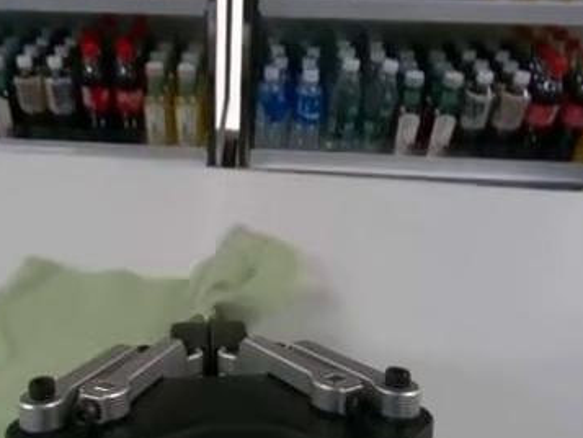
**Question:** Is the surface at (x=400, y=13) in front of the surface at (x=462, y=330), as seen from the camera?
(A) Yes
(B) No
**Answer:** (B)

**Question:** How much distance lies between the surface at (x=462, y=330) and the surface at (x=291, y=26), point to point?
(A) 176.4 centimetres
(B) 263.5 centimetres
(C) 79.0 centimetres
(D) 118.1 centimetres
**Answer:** (D)

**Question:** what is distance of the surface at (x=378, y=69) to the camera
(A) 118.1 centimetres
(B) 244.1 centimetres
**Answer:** (A)

